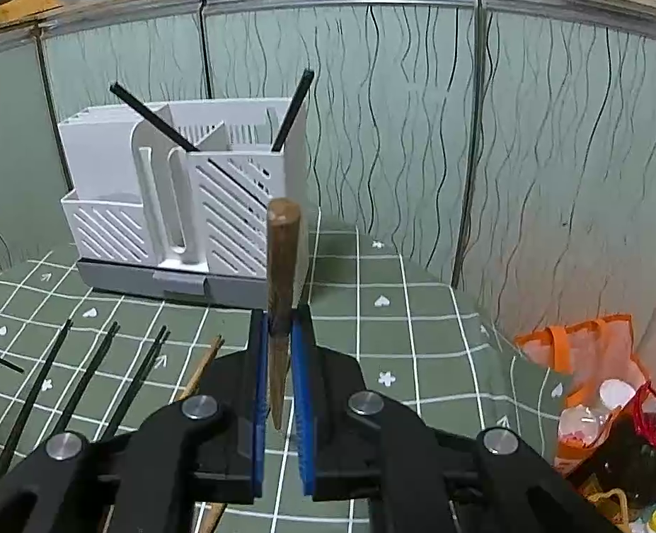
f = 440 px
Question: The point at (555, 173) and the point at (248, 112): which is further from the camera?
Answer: the point at (555, 173)

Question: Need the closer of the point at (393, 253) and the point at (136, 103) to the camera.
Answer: the point at (136, 103)

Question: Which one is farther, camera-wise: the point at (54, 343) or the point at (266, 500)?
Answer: the point at (54, 343)

